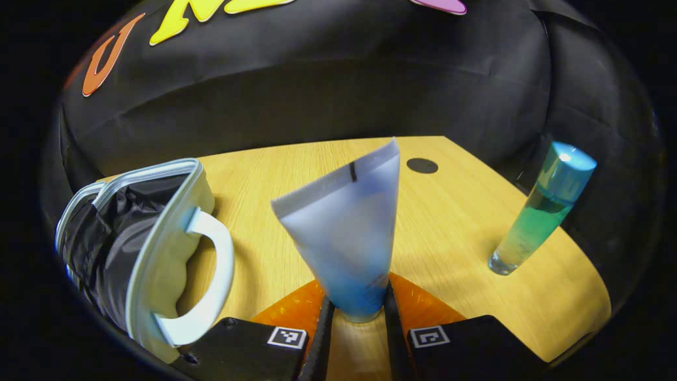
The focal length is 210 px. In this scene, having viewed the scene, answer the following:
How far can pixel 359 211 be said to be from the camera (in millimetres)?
62

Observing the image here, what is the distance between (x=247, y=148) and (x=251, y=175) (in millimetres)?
111

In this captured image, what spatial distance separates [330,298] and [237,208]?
20.1cm

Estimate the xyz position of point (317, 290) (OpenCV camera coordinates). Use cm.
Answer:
(-1.5, 7.1, 11.6)

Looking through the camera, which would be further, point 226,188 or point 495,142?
point 495,142

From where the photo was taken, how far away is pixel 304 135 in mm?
390

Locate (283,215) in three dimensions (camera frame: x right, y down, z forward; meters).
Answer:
(-0.016, 0.008, 0.058)

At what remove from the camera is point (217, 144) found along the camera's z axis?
367mm

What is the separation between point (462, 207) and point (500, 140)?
1.251 feet

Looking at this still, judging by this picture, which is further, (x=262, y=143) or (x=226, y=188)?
(x=262, y=143)

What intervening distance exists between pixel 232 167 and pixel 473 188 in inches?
15.71

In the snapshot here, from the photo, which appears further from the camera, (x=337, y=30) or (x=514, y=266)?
(x=337, y=30)

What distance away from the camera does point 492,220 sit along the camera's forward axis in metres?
0.20

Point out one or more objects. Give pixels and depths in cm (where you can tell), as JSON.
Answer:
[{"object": "white handle", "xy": [215, 285]}, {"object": "frosted tube", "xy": [346, 237], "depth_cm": 6.5}]

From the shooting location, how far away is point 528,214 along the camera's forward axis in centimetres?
10.5

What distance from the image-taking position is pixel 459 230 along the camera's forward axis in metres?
0.20

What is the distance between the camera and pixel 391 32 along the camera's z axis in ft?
0.88

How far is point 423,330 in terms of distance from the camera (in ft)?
0.20
